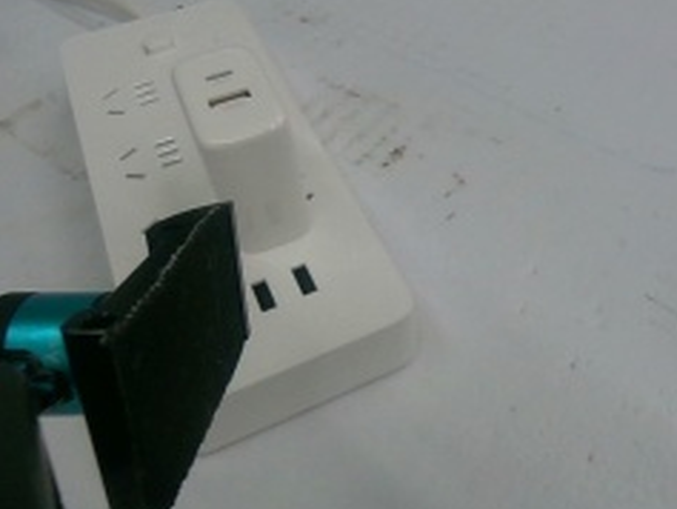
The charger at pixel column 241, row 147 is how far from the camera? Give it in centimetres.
~19.1 centimetres
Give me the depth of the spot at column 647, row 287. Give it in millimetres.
~224 millimetres
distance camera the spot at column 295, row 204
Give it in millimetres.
~213 millimetres
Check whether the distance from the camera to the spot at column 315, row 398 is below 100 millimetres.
no
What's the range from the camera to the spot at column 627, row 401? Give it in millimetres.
~197 millimetres
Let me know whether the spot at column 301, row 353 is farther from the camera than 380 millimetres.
no
